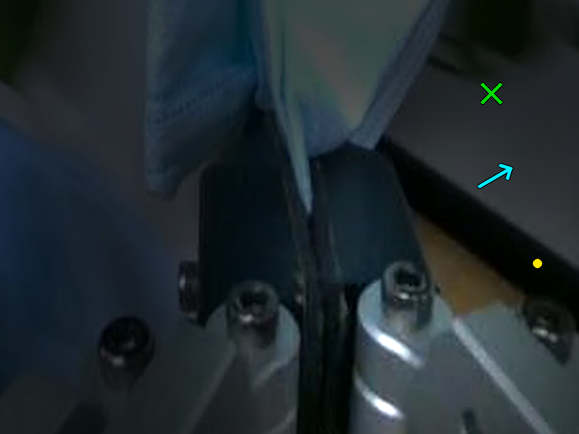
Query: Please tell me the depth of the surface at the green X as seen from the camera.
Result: Approximately 829 mm
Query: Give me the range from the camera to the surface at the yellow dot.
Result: Approximately 846 mm
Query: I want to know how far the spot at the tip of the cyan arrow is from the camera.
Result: Approximately 844 mm
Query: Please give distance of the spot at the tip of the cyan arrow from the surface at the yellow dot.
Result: Approximately 96 mm
